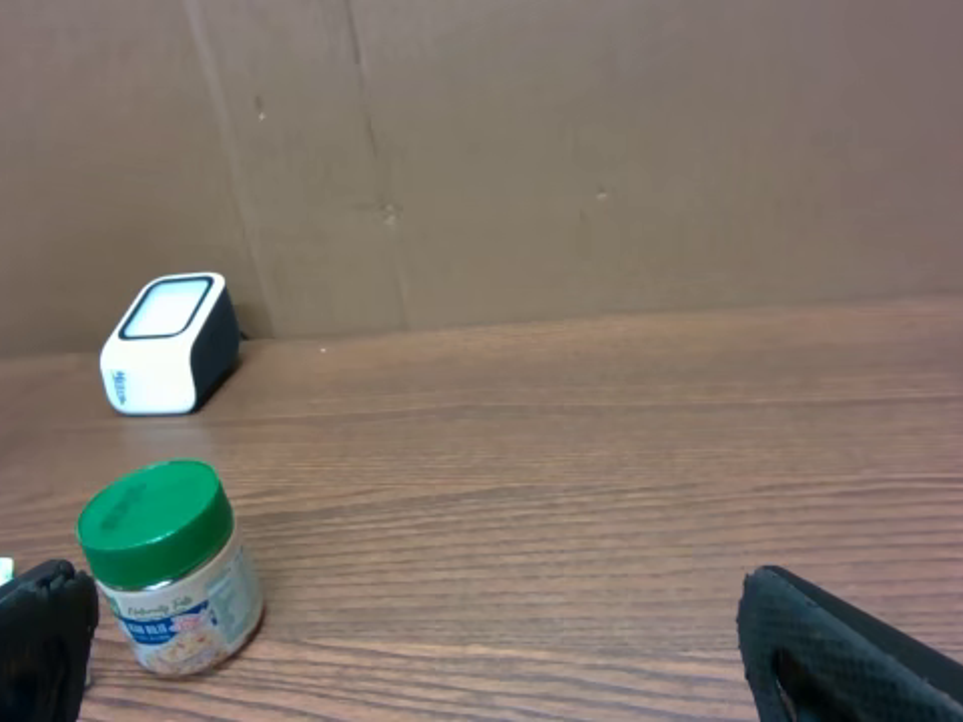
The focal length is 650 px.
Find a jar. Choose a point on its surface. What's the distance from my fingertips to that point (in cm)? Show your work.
Where the fingertips would meet: at (428, 597), depth ≈ 9.5 cm
Jar: at (157, 530), depth ≈ 28.3 cm
Ahead = object depth − fingertip depth = 28.3 − 9.5 = 18.8 cm
Right of the fingertips ≈ -11.9 cm
Down from the fingertips ≈ 4.0 cm
Distance = √(ahead² + right² + down²) = √(18.8² + (-11.9)² + 4.0²) = 22.6 cm
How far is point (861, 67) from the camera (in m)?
0.490
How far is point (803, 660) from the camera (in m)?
0.080
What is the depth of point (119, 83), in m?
0.606
